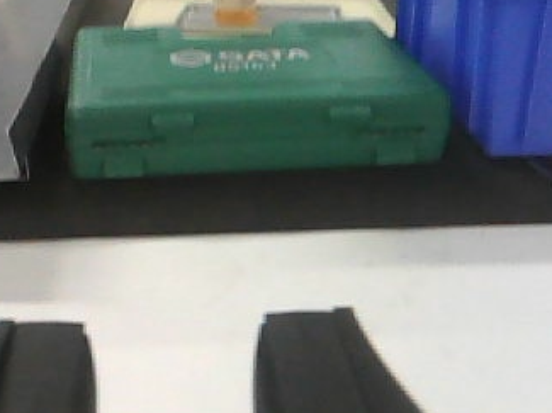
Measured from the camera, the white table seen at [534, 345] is 62.1 centimeters away.
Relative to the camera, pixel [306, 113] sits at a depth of 74.5 centimeters.
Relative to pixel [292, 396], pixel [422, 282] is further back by 58.7 centimeters.
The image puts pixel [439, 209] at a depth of 76.8 centimeters.
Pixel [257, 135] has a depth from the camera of 74.5 centimeters.
